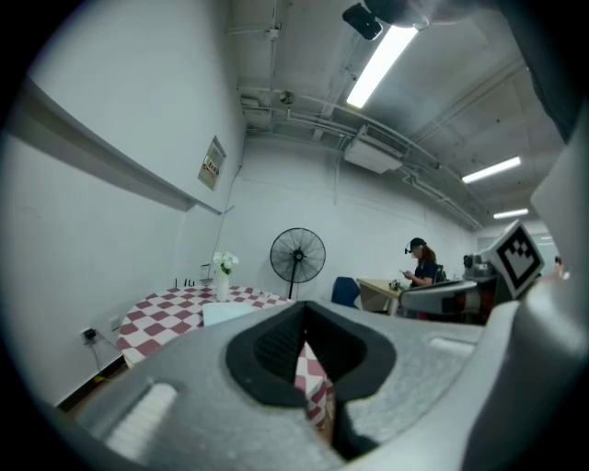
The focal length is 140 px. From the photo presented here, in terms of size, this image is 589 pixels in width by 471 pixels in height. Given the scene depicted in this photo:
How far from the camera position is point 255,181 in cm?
209.1

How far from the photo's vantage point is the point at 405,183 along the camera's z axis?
8.770 feet

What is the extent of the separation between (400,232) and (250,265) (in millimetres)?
2935

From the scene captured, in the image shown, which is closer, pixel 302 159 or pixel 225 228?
pixel 225 228

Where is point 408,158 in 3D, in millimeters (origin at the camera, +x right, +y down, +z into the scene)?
(2006, -1404, 2014)

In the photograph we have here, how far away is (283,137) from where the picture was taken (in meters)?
2.119

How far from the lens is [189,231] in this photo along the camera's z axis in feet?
4.084

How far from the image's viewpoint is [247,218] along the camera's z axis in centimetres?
203.0

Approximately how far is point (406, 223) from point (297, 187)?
2429 mm

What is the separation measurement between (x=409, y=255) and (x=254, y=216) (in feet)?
10.438

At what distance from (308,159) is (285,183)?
62.5 centimetres

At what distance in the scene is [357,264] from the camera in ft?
7.577

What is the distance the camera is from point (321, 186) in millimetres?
2281

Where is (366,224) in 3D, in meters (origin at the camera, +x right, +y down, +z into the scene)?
(1.210, -0.164, 2.391)

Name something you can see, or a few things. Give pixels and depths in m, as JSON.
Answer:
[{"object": "person", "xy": [425, 266], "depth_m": 1.108}, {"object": "pale slab", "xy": [229, 313], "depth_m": 0.538}]

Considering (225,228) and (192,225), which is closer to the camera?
(192,225)

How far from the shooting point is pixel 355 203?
2.378 meters

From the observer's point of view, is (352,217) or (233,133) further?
(352,217)
